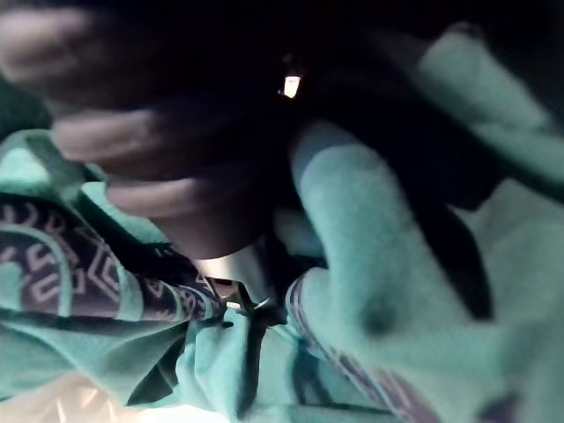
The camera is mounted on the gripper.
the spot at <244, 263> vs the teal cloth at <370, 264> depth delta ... 28 mm
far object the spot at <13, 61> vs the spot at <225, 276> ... the spot at <225, 276>
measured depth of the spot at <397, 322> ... 44 mm
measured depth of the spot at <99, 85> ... 41 mm
